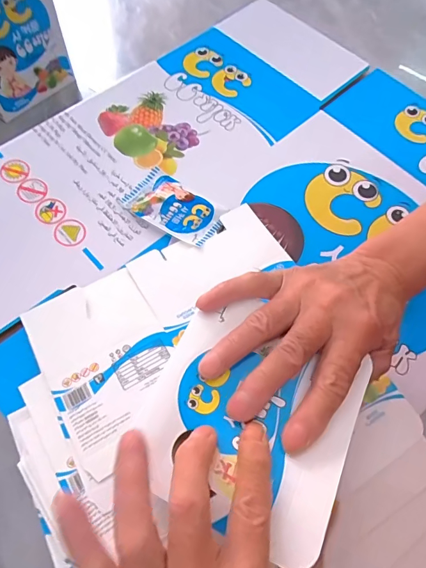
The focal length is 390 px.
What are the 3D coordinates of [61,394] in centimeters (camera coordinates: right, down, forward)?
(-12.2, 8.9, 31.6)

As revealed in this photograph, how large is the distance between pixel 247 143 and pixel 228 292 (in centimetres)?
25.7

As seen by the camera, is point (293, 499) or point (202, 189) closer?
point (293, 499)

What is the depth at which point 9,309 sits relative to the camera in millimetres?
367

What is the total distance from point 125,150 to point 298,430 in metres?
0.36

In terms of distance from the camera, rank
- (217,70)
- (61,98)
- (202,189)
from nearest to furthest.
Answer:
1. (202,189)
2. (217,70)
3. (61,98)

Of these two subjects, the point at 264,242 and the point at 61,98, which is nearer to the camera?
the point at 264,242

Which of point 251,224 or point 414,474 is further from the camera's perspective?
point 251,224

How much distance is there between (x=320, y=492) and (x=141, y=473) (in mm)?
104

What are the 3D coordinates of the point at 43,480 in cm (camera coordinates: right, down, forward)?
(-12.6, 14.6, 29.2)

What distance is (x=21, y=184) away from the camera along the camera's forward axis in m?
0.43

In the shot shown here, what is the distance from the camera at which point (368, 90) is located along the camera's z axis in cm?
49.0

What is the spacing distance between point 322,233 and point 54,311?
27.6 centimetres

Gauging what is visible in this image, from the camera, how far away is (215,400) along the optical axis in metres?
0.25

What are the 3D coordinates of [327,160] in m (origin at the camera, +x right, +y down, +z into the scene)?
(0.131, -0.142, 0.453)

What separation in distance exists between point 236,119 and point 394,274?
11.14 inches

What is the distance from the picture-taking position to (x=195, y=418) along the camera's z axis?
244 mm

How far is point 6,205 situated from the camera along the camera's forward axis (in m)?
0.41

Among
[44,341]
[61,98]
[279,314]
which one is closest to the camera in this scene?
[279,314]

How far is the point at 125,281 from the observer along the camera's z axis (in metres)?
0.37

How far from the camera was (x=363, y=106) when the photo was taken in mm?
481

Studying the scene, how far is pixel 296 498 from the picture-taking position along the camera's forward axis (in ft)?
0.73

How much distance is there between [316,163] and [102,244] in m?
0.26
